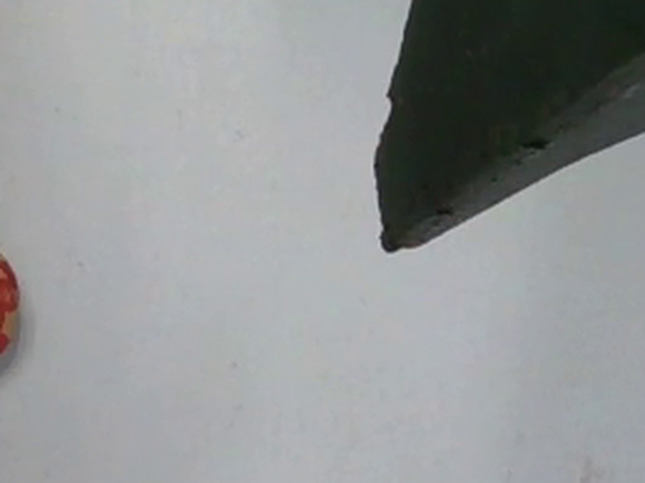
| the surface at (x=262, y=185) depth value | 34.3 centimetres |
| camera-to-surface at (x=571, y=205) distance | 34.6 centimetres |
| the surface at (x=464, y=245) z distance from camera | 34.4 centimetres |
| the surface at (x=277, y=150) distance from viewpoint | 34.4 centimetres |
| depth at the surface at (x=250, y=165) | 34.3 centimetres |
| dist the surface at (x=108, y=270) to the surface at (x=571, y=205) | 14.0 centimetres |
